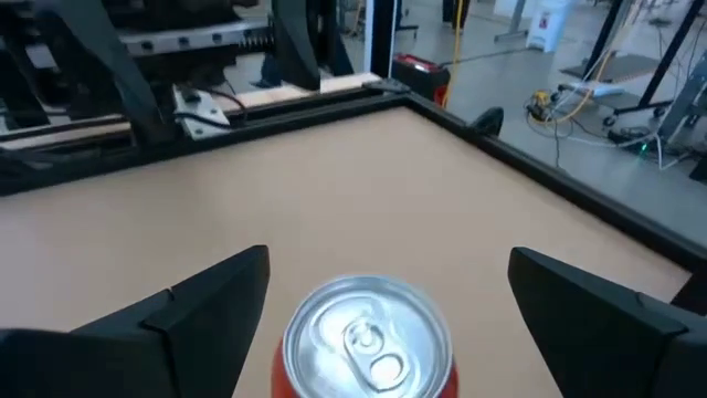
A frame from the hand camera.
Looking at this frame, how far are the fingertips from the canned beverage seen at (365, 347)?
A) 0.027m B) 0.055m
A

